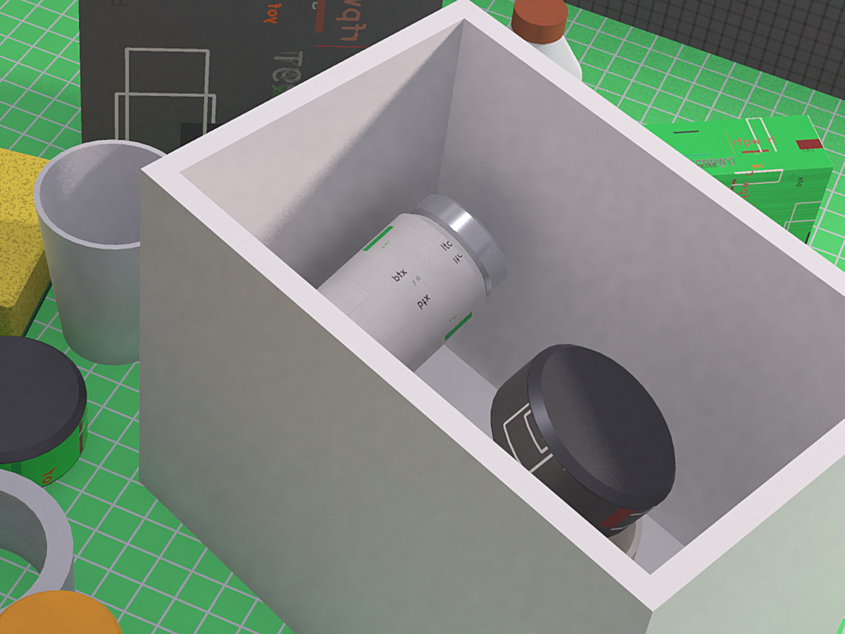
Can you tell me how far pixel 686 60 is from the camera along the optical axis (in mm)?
1313

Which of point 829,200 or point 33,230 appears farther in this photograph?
point 829,200

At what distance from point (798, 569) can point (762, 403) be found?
102 millimetres

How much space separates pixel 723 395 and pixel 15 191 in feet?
1.351

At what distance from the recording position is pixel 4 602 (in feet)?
3.194

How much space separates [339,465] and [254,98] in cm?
33.2

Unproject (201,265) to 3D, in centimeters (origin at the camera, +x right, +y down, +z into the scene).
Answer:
(-9.6, -2.2, 87.3)

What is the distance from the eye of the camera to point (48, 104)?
1218mm

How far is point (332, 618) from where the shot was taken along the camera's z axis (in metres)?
0.942

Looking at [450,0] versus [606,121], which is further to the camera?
[450,0]

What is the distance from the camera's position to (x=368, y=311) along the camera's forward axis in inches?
37.45

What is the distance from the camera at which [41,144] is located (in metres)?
1.194

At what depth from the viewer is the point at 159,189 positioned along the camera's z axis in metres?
0.868

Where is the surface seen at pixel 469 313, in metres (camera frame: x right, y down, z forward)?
(0.023, -0.002, 0.980)

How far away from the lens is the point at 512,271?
3.395ft

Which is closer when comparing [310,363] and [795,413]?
[310,363]

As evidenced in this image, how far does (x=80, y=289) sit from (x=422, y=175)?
7.28 inches

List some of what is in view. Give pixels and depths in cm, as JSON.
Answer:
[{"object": "cup", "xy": [89, 272], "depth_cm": 101.8}]
